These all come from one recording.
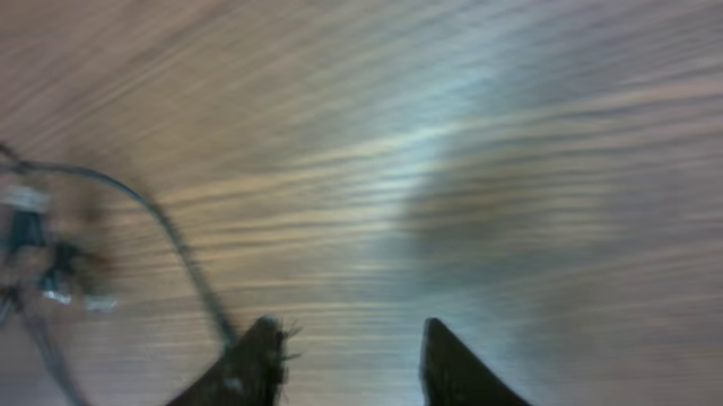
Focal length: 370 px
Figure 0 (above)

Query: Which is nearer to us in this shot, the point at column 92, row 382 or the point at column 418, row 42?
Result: The point at column 418, row 42.
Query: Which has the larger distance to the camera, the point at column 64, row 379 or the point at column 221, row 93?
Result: The point at column 64, row 379.
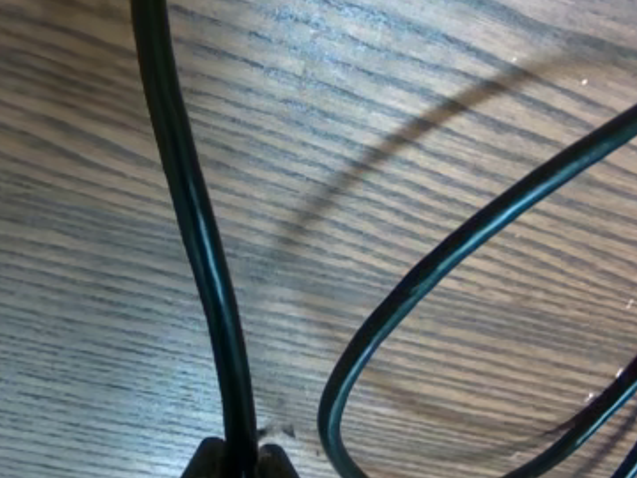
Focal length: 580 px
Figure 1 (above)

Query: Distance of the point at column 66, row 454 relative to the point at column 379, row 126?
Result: 12.0 cm.
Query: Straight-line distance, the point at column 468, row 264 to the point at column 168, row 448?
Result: 9.5 cm.
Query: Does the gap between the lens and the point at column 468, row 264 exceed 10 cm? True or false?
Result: True.
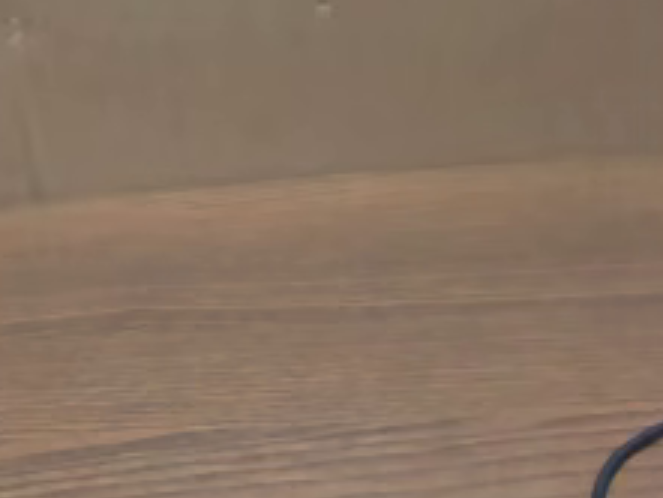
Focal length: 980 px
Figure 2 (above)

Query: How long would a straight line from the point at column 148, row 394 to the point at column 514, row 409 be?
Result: 15.7 cm.
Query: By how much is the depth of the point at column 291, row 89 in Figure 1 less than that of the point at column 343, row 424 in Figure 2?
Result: 28.0 cm.
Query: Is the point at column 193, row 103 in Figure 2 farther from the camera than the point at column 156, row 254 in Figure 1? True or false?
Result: True.
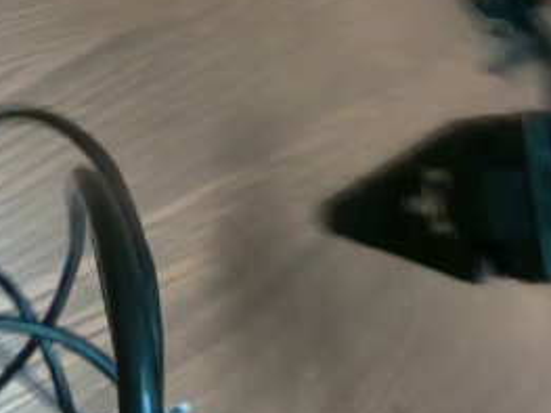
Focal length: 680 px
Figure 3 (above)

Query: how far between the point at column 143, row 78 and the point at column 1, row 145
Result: 11.8 cm.
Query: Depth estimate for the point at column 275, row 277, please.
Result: 46.5 cm.
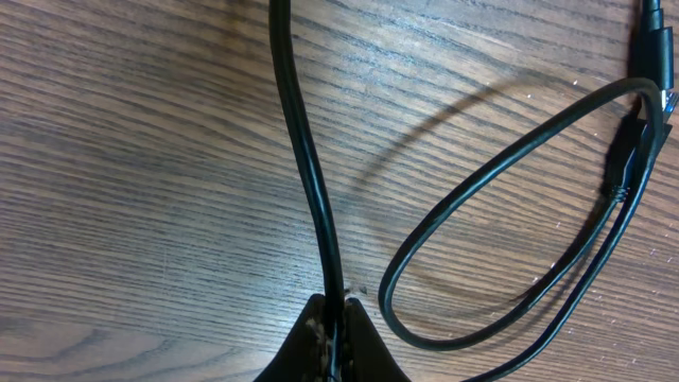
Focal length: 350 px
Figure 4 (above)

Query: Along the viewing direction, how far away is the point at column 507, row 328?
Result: 18.2 cm.
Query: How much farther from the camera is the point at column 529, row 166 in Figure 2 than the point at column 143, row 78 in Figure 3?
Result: 17.6 cm.
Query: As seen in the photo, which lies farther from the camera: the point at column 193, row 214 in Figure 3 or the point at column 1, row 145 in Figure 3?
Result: The point at column 193, row 214 in Figure 3.
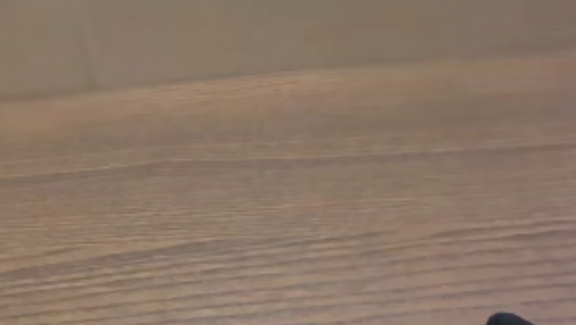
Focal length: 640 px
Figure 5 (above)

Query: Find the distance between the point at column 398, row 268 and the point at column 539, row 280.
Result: 7.0 cm.
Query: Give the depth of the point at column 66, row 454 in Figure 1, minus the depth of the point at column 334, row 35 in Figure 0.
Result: -4.9 cm.
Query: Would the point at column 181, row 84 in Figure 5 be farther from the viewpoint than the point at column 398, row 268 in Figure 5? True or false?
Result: True.
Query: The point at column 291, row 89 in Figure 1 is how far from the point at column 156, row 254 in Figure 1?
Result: 5.0 cm.
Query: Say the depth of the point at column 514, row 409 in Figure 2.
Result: 41.4 cm.
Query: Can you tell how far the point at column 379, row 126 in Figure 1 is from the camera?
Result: 13.7 cm.
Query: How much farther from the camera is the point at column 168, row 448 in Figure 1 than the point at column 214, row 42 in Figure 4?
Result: 3.5 cm.
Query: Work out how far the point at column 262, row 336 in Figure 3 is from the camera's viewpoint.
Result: 44.2 cm.
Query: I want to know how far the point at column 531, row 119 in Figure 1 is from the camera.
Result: 14.5 cm.
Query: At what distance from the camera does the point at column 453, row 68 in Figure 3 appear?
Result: 69.4 cm.
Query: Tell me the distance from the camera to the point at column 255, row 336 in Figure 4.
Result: 16.6 cm.
